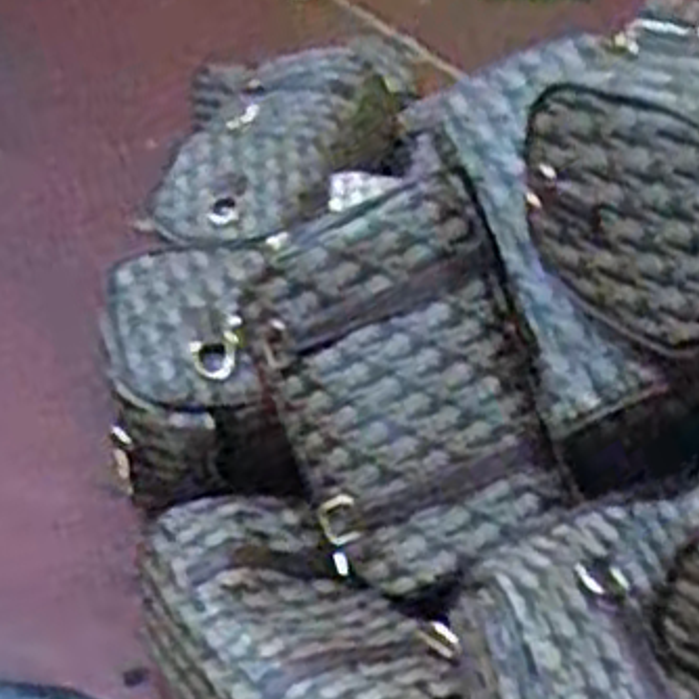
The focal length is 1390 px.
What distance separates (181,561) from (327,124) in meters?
0.643

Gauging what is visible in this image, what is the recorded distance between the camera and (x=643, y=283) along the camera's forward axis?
636mm

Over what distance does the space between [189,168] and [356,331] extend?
0.336 m

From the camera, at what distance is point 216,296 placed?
83.8 centimetres

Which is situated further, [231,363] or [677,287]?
[231,363]

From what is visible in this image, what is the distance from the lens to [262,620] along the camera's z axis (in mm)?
791

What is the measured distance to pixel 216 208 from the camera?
3.267 feet

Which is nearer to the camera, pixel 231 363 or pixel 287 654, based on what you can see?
pixel 287 654

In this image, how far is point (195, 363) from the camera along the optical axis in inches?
32.76

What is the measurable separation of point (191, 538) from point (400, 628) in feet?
0.463

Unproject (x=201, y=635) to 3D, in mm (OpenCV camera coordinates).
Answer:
(-81, 158, 770)

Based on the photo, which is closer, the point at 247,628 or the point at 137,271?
the point at 247,628

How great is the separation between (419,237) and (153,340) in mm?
189

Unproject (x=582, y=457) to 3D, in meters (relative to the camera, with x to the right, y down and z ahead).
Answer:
(0.127, 0.059, 0.753)

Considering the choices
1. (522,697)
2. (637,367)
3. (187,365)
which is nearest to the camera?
(522,697)

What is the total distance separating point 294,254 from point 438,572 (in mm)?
195

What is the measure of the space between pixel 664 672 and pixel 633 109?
255 mm

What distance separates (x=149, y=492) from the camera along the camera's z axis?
86.3 cm

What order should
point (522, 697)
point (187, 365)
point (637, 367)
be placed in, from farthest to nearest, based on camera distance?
point (187, 365)
point (637, 367)
point (522, 697)

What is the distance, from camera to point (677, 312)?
0.621 m

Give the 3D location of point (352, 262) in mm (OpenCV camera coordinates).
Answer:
(2, -47, 762)

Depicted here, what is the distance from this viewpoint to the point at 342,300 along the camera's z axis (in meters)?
0.770

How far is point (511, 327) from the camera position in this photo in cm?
75.7
